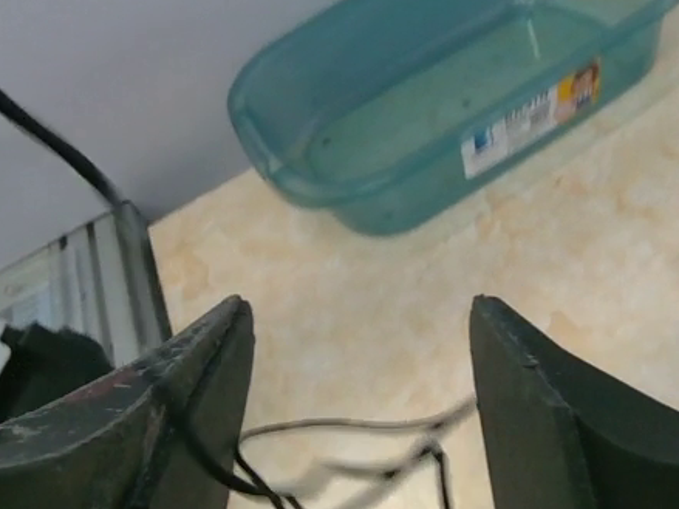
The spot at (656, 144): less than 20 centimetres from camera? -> No
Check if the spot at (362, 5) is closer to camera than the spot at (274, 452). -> No
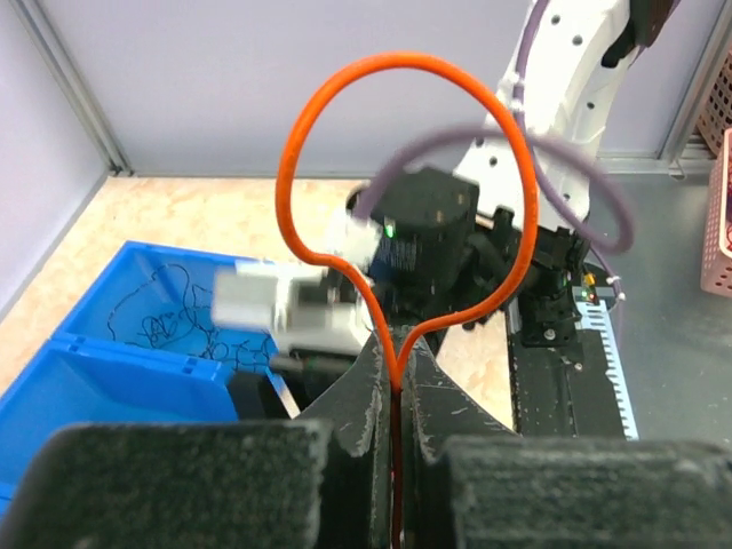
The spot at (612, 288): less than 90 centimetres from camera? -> Yes
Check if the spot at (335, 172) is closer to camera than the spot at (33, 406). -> No
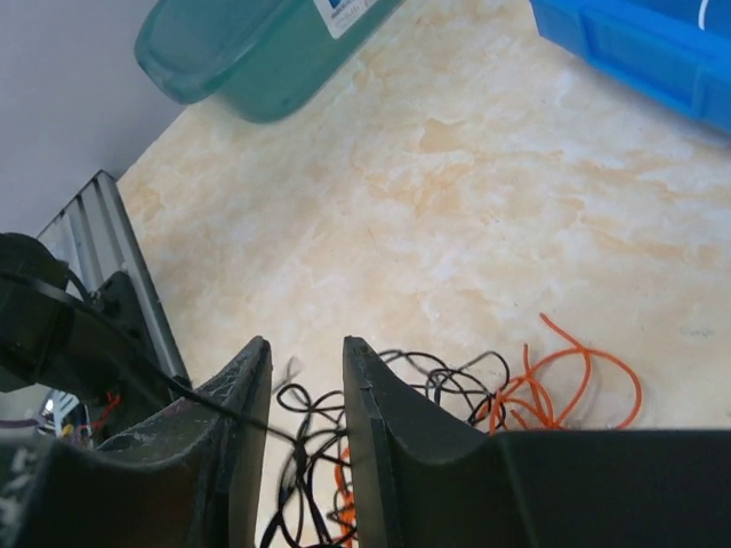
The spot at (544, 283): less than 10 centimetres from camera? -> No
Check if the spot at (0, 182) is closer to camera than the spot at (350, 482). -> No
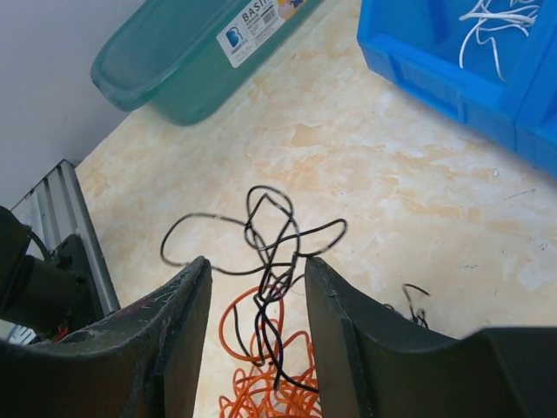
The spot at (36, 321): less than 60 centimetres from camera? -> Yes
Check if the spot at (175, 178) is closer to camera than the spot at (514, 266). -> No
